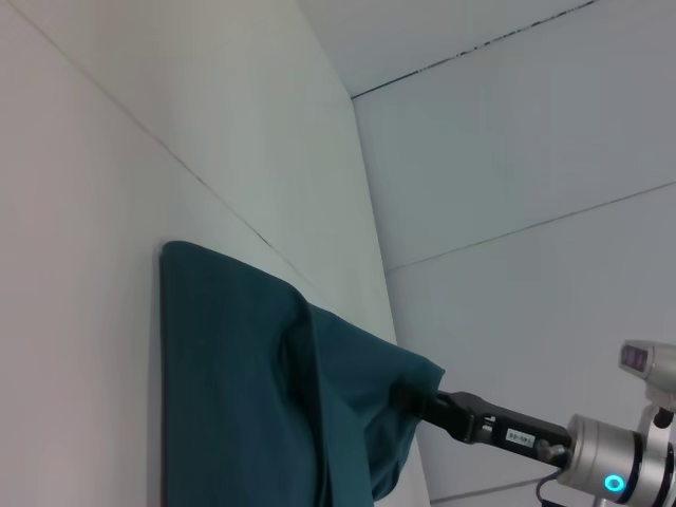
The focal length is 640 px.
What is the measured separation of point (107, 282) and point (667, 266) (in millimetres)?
818

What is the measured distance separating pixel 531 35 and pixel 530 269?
1.477ft

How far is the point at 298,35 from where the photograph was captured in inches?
40.53

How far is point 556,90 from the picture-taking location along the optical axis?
1.104m

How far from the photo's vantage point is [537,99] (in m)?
1.113

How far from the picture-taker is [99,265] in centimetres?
38.0

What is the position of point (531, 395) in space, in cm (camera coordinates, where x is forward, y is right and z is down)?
(93.6, 28.9, 19.9)

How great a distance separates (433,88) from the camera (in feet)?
3.976

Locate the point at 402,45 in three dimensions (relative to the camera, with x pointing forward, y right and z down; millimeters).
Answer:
(1177, 130, -387)

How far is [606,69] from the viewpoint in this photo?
1.080 m

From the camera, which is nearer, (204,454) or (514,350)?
(204,454)

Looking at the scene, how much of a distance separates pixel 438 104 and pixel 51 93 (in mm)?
903

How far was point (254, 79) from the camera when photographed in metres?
0.757

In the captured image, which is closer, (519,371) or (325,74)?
(519,371)

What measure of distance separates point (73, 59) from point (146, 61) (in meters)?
0.101

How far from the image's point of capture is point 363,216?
1087mm

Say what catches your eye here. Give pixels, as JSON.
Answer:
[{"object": "shirt", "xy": [243, 391]}]

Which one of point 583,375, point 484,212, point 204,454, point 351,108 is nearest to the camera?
point 204,454
